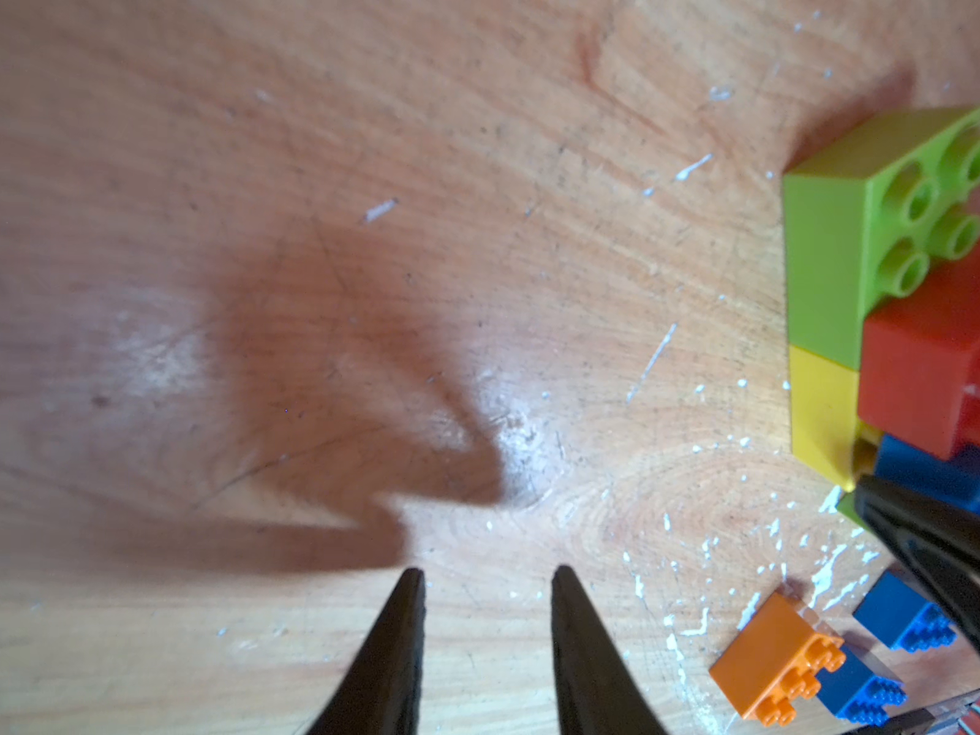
How far off is the orange brick at [764, 672] from the hand's fingertips, in inches?
Something like 6.4 in.
